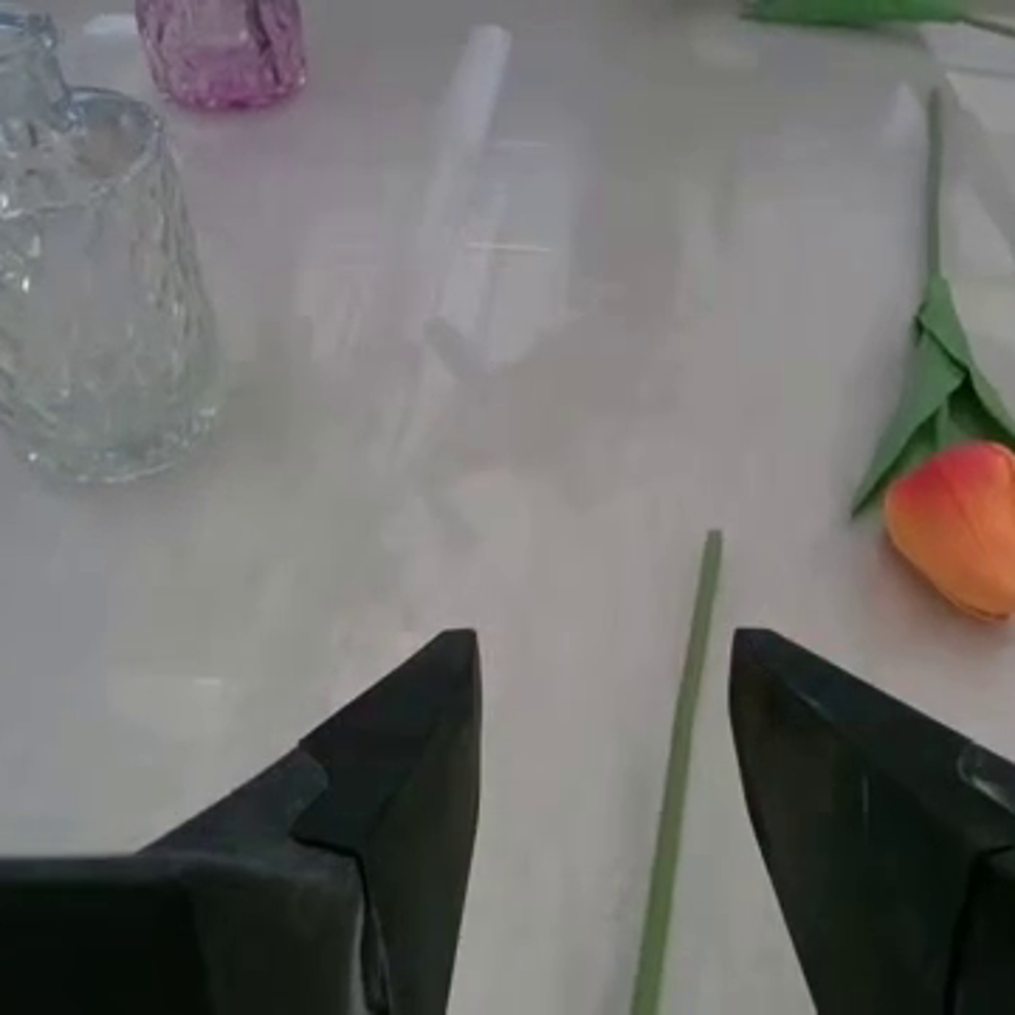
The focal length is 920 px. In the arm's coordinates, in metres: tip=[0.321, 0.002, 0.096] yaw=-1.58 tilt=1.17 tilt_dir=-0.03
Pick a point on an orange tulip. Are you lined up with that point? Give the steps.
Orange tulip: pixel (960, 503)
Spot straight below the gripper: (552, 973)
Gap right in the picture ≈ 0.097 m
Gap up in the picture ≈ 0.095 m
Picture right, in the arm's axes = (cos(yaw), sin(yaw)) = (cos(-1.58), sin(-1.58)) = (-0.009, -1.000)
Picture up, in the arm's axes = (-sin(yaw), cos(yaw)) = (1.000, -0.009)
Move = gap right * picture right + gap up * picture up = 0.097 * (-0.009, -1.000) + 0.095 * (1.000, -0.009) = (0.094, -0.098) m
Goal = tip + move = (0.321, 0.002) + (0.094, -0.098) = (0.415, -0.096) m
Length of the move = sqrt(0.094^2 + (-0.098)^2) = 0.136 m
Lined up (within 0.02 m)? 0.136 >= 0.02, so no
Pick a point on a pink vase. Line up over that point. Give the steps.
Pink vase: pixel (221, 43)
Spot straight below the gripper: (552, 973)
Gap right in the picture ≈ -0.137 m
Gap up in the picture ≈ 0.358 m
Picture right, in the arm's axes = (cos(yaw), sin(yaw)) = (cos(-1.58), sin(-1.58)) = (-0.009, -1.000)
Picture up, in the arm's axes = (-sin(yaw), cos(yaw)) = (1.000, -0.009)
Move = gap right * picture right + gap up * picture up = -0.137 * (-0.009, -1.000) + 0.358 * (1.000, -0.009) = (0.359, 0.134) m
Goal = tip + move = (0.321, 0.002) + (0.359, 0.134) = (0.680, 0.136) m
Length of the move = sqrt(0.359^2 + 0.134^2) = 0.383 m
Lined up before the move (within 0.02 m)? 0.383 >= 0.02, so no
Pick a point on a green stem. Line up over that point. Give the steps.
Green stem: pixel (666, 892)
Spot straight below the gripper: (552, 973)
Gap right in the picture ≈ 0.023 m
Gap up in the picture ≈ 0.015 m
Picture right, in the arm's axes = (cos(yaw), sin(yaw)) = (cos(-1.58), sin(-1.58)) = (-0.009, -1.000)
Picture up, in the arm's axes = (-sin(yaw), cos(yaw)) = (1.000, -0.009)
Move = gap right * picture right + gap up * picture up = 0.023 * (-0.009, -1.000) + 0.015 * (1.000, -0.009) = (0.015, -0.023) m
Goal = tip + move = (0.321, 0.002) + (0.015, -0.023) = (0.336, -0.021) m
Length of the move = sqrt(0.015^2 + (-0.023)^2) = 0.027 m
Lined up before the move (within 0.02 m)? 0.027 >= 0.02, so no
